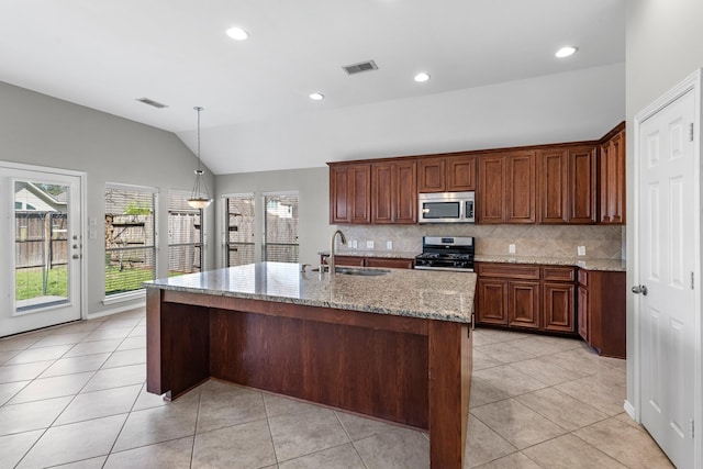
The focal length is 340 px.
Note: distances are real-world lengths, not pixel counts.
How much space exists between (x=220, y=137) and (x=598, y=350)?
6.15 metres

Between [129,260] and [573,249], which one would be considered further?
[129,260]

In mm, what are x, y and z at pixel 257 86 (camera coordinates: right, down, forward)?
(-1090, -1720, 3990)

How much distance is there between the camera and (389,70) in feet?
11.7

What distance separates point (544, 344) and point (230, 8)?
14.6 ft

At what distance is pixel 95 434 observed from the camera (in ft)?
7.17

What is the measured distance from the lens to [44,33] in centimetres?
290

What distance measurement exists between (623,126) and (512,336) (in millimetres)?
2506

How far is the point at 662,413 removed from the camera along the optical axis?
79.4 inches

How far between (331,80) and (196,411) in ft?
11.1

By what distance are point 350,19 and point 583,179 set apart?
10.8 ft

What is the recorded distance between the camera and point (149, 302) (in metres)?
2.54

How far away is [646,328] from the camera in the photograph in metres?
2.21

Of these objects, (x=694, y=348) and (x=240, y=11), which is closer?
(x=694, y=348)

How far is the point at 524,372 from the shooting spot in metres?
3.12

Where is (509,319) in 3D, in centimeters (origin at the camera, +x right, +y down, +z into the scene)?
(197, 106, 429)

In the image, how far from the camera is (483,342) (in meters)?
3.96

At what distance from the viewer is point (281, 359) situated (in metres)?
2.63

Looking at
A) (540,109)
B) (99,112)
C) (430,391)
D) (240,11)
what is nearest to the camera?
(430,391)

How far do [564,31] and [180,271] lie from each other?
259 inches

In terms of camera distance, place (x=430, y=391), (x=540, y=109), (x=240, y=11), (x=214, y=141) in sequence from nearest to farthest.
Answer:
(x=430, y=391), (x=240, y=11), (x=540, y=109), (x=214, y=141)

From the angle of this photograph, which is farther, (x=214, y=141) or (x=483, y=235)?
(x=214, y=141)

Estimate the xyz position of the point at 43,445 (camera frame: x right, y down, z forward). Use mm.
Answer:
(-1860, 1273, 2076)
